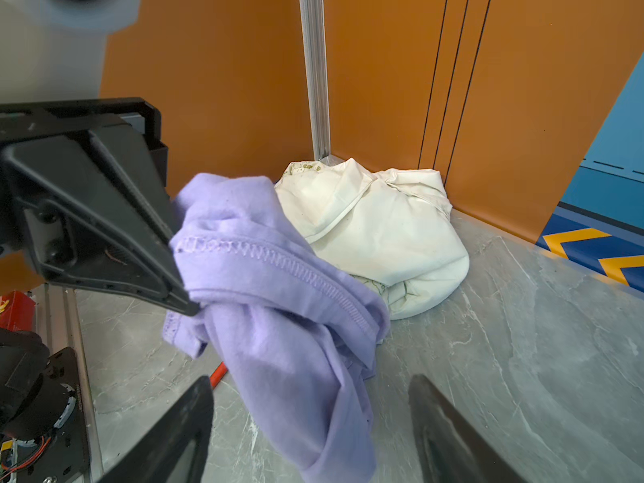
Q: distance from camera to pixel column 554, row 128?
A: That's 45.1 cm.
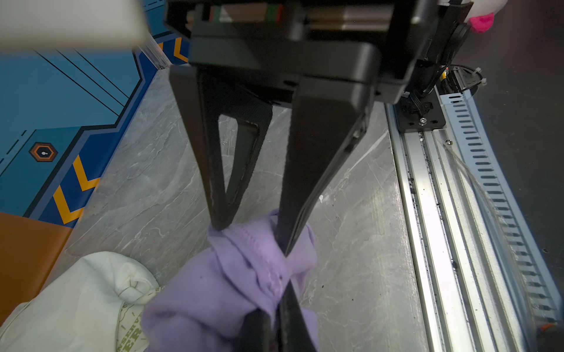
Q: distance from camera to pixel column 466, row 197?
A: That's 28.5 cm.
